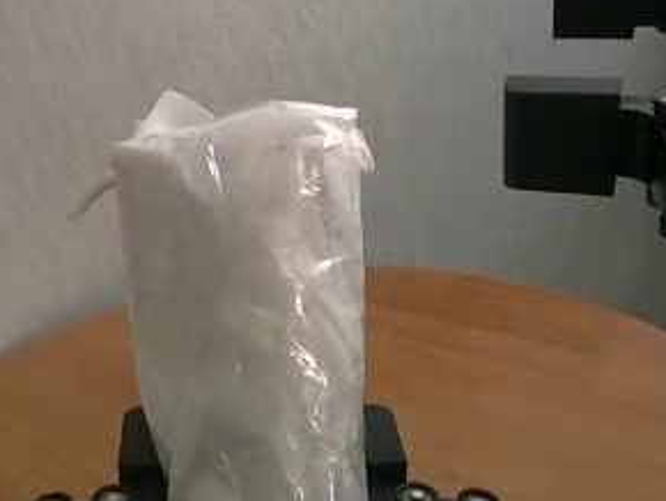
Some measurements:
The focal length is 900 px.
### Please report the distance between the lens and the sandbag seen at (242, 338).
150 millimeters.

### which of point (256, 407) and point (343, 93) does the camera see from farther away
Point (343, 93).

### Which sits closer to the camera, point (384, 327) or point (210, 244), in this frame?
Point (210, 244).

